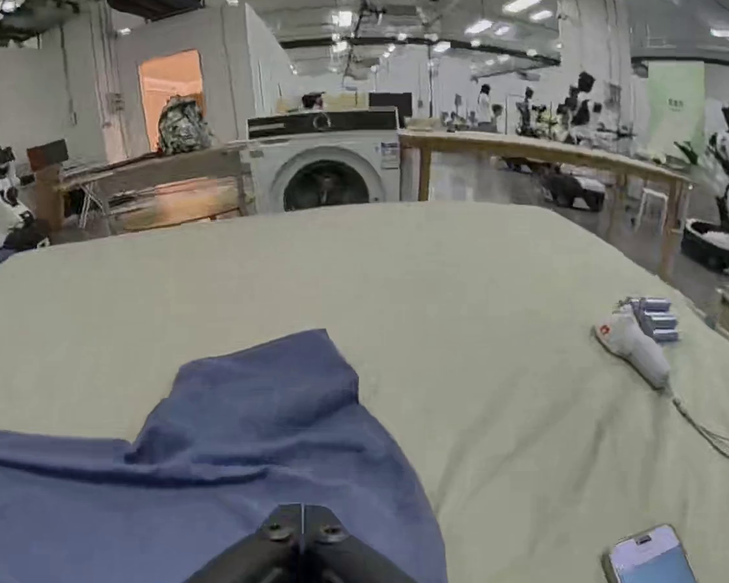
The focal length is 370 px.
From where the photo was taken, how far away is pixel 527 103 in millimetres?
5731

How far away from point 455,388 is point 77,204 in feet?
18.832

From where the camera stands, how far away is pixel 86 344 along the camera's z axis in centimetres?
40.8

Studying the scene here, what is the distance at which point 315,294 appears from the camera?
527 millimetres

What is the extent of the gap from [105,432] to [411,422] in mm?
292

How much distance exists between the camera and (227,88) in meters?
5.404

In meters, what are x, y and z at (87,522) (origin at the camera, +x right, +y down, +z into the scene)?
(-0.211, 0.175, 0.190)

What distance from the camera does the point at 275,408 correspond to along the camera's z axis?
0.992 ft

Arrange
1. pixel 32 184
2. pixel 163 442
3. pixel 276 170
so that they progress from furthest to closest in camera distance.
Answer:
pixel 32 184 > pixel 276 170 > pixel 163 442

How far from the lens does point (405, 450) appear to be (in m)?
0.281

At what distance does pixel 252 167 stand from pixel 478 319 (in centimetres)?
121.6

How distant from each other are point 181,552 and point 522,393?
0.329 m

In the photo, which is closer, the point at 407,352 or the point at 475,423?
the point at 475,423

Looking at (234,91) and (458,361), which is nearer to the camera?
(458,361)

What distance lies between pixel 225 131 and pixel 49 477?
21.457 ft

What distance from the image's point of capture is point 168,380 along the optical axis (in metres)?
0.353

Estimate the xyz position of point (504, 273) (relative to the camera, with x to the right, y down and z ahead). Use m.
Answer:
(0.234, -0.034, 0.599)

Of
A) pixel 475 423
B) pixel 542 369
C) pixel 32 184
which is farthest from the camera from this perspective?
pixel 32 184

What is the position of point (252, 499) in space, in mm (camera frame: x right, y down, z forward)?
(-78, 150, 229)

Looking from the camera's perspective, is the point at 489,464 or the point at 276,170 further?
the point at 276,170

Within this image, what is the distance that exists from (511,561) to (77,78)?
7.126m

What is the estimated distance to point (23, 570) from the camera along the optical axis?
13.5cm

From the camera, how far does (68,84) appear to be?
4162mm
